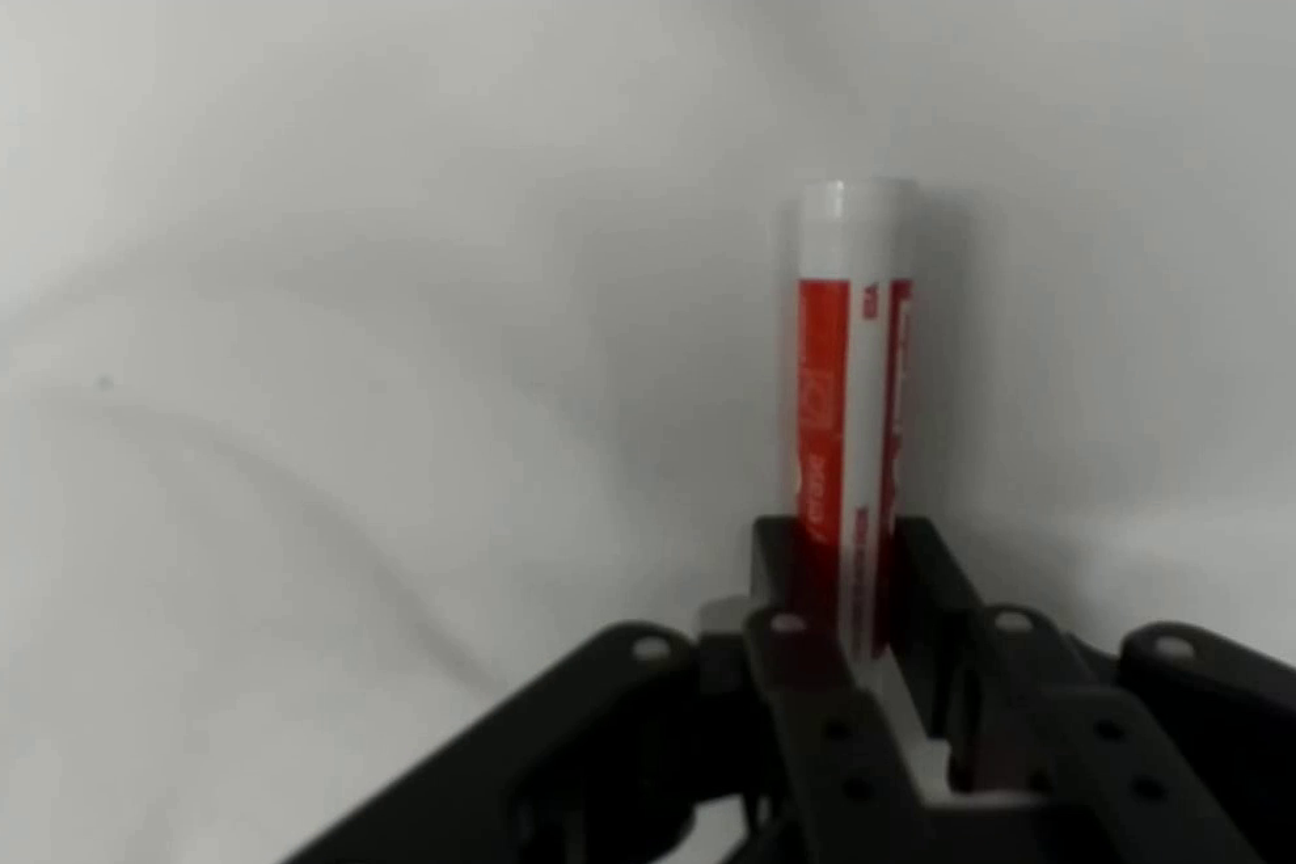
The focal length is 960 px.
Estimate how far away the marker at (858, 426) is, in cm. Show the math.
Real span ~ 1.6 cm
Edges: (797, 425), (899, 427)
Apparent span = sqrt((899 - 797)**2 + (427 - 425)**2) = 102 px
Depth = focal length * real span / apparent span = 960 * 1.6 / 102 = 15.1 cm
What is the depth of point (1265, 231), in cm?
15.9
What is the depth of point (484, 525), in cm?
17.3
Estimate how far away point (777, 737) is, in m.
0.097
